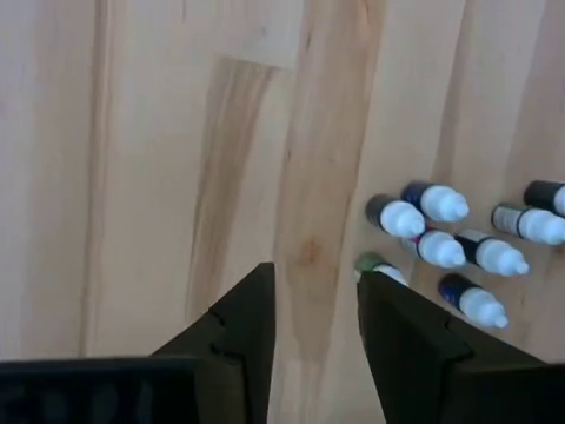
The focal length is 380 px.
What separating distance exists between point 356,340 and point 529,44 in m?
0.20

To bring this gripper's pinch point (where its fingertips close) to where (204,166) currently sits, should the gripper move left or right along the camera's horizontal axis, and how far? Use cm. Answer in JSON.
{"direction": "left", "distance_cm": 5.3}

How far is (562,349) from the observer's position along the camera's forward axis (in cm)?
25.0

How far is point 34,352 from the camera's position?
210 mm

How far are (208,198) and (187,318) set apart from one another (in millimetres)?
70

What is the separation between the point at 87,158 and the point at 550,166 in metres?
0.26

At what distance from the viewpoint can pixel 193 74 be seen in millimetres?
194

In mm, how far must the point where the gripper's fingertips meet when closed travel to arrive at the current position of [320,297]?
119

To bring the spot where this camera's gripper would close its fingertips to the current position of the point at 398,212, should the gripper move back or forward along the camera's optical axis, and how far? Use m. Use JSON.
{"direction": "forward", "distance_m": 0.074}

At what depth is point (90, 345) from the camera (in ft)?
0.70

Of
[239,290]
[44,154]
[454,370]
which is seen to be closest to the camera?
[454,370]

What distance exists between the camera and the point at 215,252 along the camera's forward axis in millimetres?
212

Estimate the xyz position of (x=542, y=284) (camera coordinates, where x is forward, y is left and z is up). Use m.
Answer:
(0.239, -0.166, -0.046)

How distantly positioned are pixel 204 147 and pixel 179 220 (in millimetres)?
41

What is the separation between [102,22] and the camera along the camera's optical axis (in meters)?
0.18

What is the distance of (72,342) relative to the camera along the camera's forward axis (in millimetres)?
212

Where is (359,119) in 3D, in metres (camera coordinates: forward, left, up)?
(0.208, -0.042, 0.050)

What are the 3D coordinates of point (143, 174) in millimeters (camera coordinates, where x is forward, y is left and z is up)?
(200, 73, 19)

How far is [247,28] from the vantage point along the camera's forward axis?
19.3cm

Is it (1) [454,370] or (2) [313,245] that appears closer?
(1) [454,370]

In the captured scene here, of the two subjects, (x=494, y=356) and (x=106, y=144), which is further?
(x=106, y=144)

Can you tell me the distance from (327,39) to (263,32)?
34 millimetres

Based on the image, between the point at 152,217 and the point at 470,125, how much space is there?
0.605ft

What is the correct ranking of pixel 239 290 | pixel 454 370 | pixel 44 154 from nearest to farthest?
pixel 454 370
pixel 239 290
pixel 44 154

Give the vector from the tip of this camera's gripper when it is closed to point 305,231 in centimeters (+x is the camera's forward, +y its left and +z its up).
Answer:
(10.7, -0.2, 0.9)

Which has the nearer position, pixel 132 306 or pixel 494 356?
pixel 494 356

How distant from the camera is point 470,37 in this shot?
20.6 centimetres
